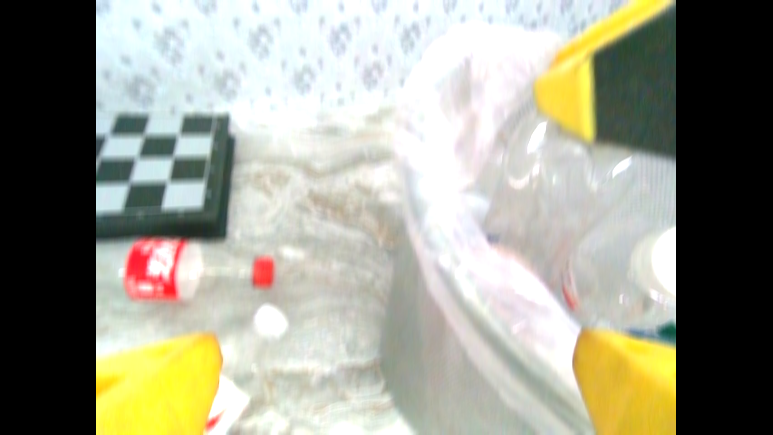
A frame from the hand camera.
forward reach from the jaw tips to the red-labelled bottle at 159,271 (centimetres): 20.4
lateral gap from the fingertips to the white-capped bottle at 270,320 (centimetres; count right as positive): -11.4
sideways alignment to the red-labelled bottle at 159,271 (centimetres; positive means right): -21.9
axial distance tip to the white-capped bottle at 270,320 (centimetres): 18.5
